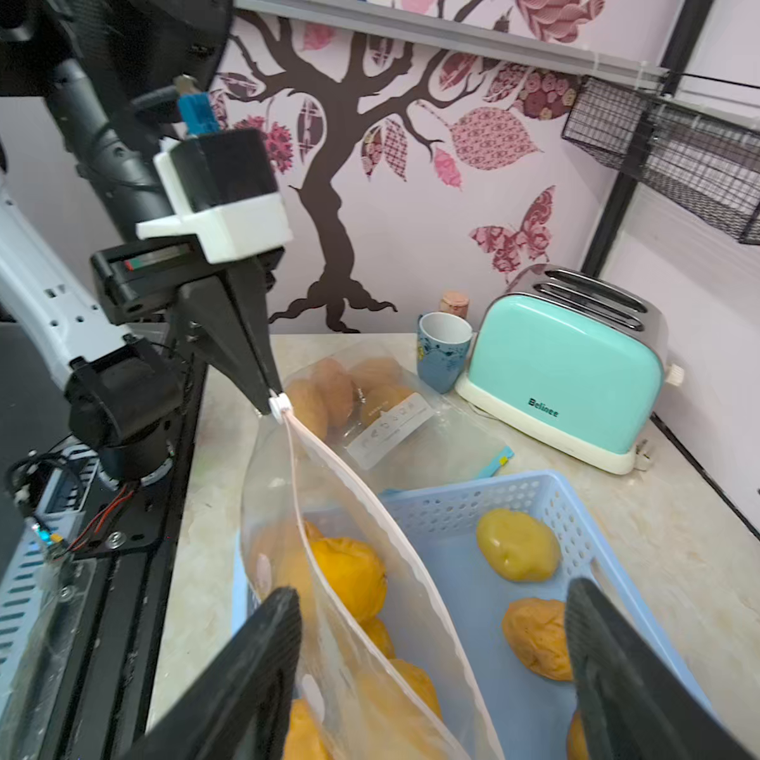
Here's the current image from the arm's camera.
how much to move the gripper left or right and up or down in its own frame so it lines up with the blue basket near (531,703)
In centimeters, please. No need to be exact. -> The gripper should go 8 centimeters to the right and 33 centimeters down.
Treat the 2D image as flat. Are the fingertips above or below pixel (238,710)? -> In the 2D image, the fingertips are above pixel (238,710).
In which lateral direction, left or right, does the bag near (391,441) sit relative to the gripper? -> Left, as far as I can tell.
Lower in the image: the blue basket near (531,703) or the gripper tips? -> In the image, the blue basket near (531,703) appears lower than the gripper tips.
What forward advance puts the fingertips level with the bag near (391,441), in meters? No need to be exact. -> The bag near (391,441) is 0.37 meters ahead.
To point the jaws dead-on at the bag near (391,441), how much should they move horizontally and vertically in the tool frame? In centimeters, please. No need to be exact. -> To center the bag near (391,441) on the tool axis, the gripper moves 6 centimeters to the left and 23 centimeters down.
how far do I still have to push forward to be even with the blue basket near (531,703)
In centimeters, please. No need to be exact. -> That'd be 15 centimeters.
